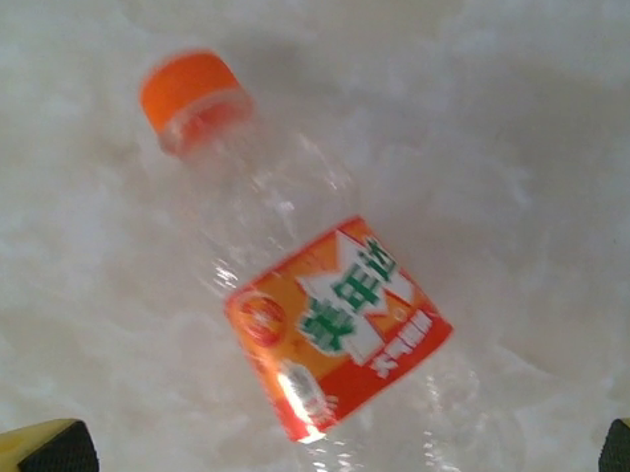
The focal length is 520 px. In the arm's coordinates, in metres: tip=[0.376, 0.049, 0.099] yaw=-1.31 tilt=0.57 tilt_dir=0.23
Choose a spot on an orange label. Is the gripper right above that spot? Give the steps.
Orange label: at (334, 334)
Where the gripper would land: (347, 410)
Offset right in the picture ≈ -0.002 m
Offset up in the picture ≈ 0.018 m
Picture right, in the arm's axes = (cos(yaw), sin(yaw)) = (cos(-1.31), sin(-1.31)) = (0.258, -0.966)
Picture up, in the arm's axes = (-sin(yaw), cos(yaw)) = (0.966, 0.258)
Move = offset right · picture right + offset up · picture up = -0.002 · (0.258, -0.966) + 0.018 · (0.966, 0.258) = (0.017, 0.007) m
New position = tip + move = (0.376, 0.049) + (0.017, 0.007) = (0.393, 0.056) m
Distance to move = √(0.017² + 0.007²) = 0.018 m
Lined up (within 0.02 m)? 0.018 < 0.02, so yes
